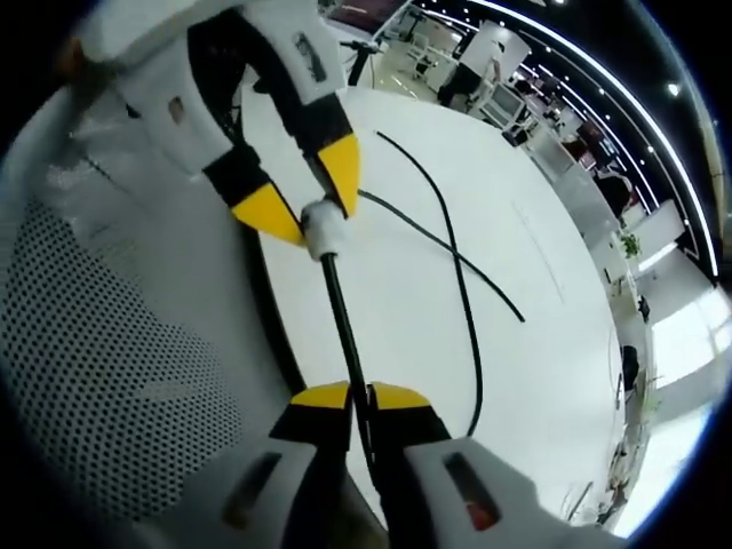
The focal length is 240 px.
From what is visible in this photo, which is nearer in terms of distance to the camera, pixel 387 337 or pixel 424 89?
pixel 387 337

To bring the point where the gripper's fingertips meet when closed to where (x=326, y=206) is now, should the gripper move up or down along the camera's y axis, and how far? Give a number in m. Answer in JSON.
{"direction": "up", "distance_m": 0.096}

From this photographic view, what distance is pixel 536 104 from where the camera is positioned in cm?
205.5

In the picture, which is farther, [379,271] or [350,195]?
[379,271]

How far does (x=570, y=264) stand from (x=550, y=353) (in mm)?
384

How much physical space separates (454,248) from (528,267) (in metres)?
0.221

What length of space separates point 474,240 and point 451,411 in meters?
0.272

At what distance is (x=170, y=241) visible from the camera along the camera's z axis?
202 millimetres

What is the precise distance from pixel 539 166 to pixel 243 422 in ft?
9.629

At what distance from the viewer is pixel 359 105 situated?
1.494ft

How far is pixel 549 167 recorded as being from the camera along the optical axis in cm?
180.1

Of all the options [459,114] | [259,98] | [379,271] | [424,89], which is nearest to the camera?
[379,271]

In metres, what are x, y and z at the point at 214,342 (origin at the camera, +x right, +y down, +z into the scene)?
(-0.141, 0.061, 0.188)

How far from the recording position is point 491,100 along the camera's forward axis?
214.6cm

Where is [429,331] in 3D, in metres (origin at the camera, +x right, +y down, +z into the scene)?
(0.075, 0.063, 0.274)

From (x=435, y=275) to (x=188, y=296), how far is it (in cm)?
29.5

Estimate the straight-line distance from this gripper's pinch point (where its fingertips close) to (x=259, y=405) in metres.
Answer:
0.126

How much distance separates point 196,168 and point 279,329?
0.594ft

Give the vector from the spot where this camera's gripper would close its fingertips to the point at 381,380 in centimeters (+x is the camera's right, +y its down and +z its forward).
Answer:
(1.2, 4.3, 10.6)

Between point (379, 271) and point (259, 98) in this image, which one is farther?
point (259, 98)

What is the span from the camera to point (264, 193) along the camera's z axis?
91mm

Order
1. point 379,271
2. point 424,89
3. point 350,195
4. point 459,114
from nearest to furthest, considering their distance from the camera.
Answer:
point 350,195 < point 379,271 < point 459,114 < point 424,89

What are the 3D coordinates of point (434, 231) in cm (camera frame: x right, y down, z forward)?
(10.2, -6.9, 34.8)

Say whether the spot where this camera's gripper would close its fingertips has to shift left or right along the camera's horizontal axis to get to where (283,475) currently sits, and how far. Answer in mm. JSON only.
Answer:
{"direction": "left", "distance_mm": 23}

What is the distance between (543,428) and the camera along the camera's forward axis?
0.278m

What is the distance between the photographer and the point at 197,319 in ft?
0.617

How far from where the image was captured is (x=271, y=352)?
0.208 meters
